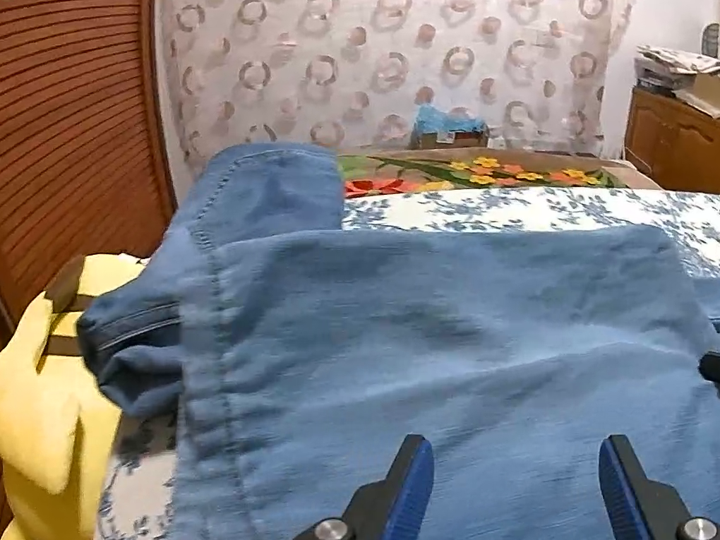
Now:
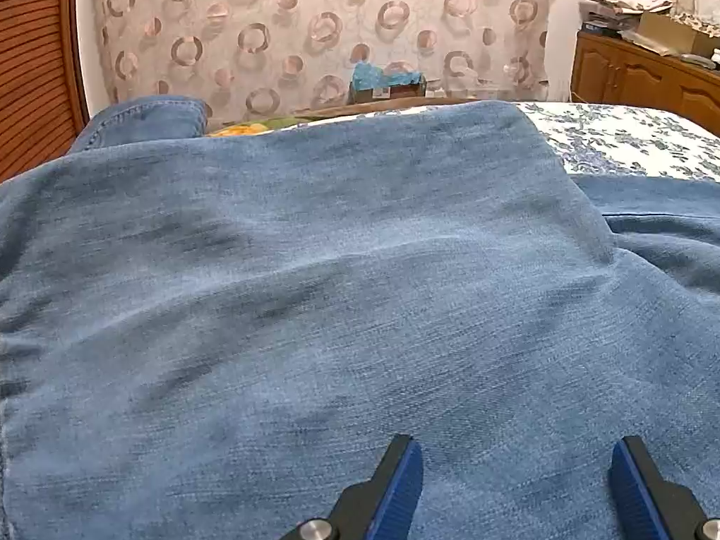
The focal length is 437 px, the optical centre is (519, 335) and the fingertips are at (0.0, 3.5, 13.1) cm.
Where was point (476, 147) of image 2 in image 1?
[639, 267]
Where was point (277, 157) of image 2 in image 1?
[491, 257]
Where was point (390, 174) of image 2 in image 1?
[578, 285]
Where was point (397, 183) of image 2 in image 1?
[583, 293]
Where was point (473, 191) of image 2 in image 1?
[636, 301]
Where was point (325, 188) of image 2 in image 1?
[533, 292]
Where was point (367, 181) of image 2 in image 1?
[563, 289]
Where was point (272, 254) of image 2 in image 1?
[505, 348]
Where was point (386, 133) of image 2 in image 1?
[579, 249]
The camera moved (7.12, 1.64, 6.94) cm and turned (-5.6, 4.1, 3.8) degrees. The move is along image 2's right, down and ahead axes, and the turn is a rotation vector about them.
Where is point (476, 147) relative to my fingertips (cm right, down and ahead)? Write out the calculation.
Match in image 1: (639, 267)
Lens distortion: small
With the camera's turn undone = (639, 267) rotated by (5.6, -4.1, -3.8) degrees = (602, 217)
Shift in x = 602 - 476 = 126 px
Pixels from centre = 602 - 519 = 83 px
Depth = (focal length × move right - pixels from centre × move ahead) / shift = (437 × 7.12 - 83 × 6.94) / 126 = (3111.44 - 576.02) / 126 = 2535.42 / 126 = 20.1 cm
Right of the camera ≈ -2.1 cm
Down from the camera ≈ -9.3 cm
Offset = (right, down, depth) - fingertips = (-2.1, -9.3, 20.1) - (0.0, 3.5, 13.1) = (-2.1, -12.8, 7.0) cm
Is that point where the fingertips would close? no
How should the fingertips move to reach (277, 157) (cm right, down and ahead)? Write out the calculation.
Match in image 1: (491, 257)
Lens distortion: too large to triangulate
Depth by eye ≈ 15.6 cm
Right of the camera ≈ -10.5 cm
Down from the camera ≈ -7.7 cm
Offset = (right, down, depth) - fingertips = (-10.5, -7.7, 15.6) - (0.0, 3.5, 13.1) = (-10.5, -11.2, 2.5) cm
Is that point where the fingertips would close? no
